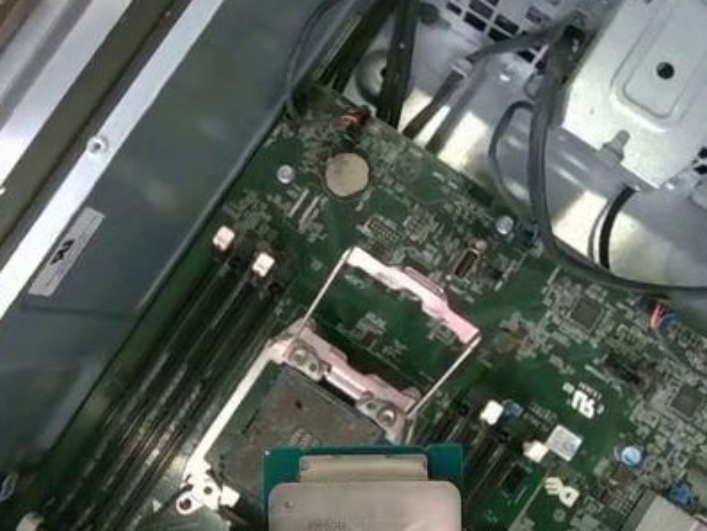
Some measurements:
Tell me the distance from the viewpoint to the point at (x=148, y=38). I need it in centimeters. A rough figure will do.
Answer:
17 cm.
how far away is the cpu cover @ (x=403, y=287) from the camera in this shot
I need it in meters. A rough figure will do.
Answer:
0.31 m.
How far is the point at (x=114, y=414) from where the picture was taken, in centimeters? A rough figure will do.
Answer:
31 cm.
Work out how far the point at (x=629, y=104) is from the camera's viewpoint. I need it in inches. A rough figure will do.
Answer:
10 in.
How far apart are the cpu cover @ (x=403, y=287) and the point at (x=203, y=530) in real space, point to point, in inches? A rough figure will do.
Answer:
5 in.
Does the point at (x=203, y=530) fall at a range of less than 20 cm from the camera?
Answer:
No.
